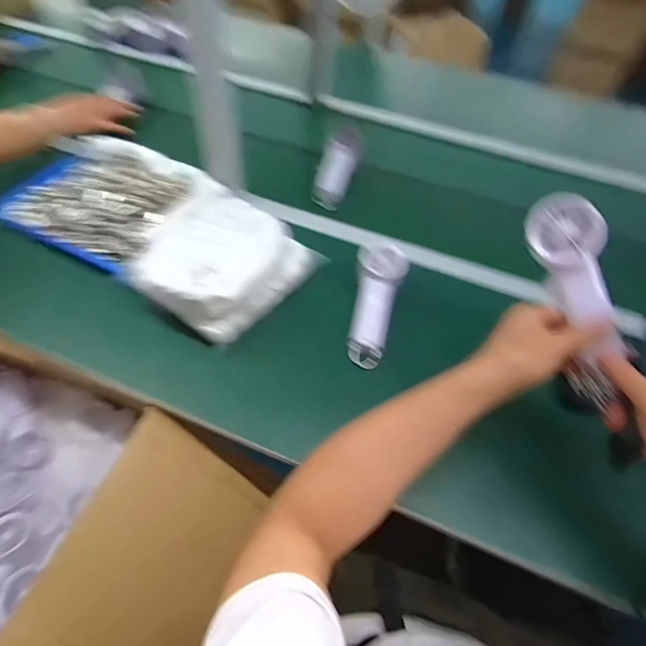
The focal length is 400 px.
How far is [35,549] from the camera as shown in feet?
1.867

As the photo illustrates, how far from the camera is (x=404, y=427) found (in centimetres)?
37.5

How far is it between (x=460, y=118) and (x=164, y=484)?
5.132ft

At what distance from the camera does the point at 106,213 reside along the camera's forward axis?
654 mm

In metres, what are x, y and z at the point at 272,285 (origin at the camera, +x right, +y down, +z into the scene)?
(-0.076, -0.056, 0.592)

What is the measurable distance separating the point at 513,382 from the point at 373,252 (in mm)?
327

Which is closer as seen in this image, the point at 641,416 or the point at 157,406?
the point at 641,416

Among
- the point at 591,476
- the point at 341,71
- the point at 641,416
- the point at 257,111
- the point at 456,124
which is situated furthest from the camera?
the point at 456,124

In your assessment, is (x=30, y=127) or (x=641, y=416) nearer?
(x=641, y=416)

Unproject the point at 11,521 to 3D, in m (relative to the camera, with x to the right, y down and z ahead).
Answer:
(-0.449, 0.286, 0.575)

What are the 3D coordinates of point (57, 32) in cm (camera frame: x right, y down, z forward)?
(-80.2, -87.6, 120.5)

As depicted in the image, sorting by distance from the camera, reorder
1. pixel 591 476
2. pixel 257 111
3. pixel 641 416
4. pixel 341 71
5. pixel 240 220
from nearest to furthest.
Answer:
pixel 641 416
pixel 591 476
pixel 240 220
pixel 257 111
pixel 341 71

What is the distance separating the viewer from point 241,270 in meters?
0.556

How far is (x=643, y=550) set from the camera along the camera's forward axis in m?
0.438

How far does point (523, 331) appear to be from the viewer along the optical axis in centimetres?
40.4

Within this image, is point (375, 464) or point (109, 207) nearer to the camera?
point (375, 464)

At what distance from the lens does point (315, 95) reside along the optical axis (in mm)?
1034

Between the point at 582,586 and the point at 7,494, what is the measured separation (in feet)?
2.578

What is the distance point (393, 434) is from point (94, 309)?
965 mm

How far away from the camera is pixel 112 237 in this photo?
638 millimetres

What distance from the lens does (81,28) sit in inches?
47.77

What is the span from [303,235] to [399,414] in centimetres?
46.2

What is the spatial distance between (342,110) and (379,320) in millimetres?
727
